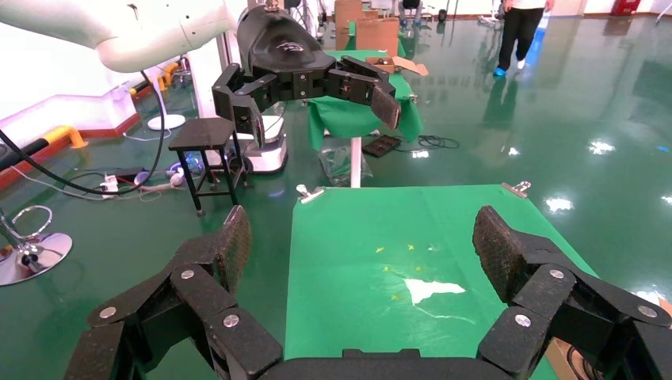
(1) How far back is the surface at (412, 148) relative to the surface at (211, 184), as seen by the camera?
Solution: 0.52 meters.
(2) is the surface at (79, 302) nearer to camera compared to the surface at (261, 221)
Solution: Yes.
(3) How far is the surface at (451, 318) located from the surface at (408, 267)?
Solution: 0.13 meters.
